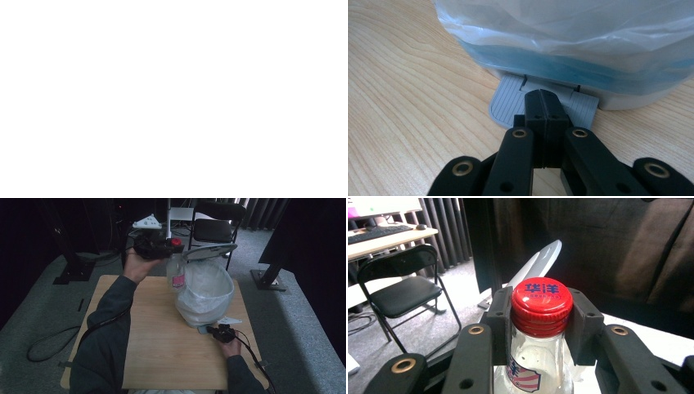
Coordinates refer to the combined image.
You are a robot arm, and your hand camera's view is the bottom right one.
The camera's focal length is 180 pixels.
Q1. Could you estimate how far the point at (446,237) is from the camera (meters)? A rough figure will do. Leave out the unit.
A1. 2.20

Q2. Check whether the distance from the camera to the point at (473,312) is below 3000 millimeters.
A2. yes

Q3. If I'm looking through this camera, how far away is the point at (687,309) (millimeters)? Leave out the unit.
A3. 1062

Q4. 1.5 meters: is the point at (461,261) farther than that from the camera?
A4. yes

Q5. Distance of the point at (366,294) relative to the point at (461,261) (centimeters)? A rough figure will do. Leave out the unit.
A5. 158

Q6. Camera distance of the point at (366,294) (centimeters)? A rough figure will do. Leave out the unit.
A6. 102

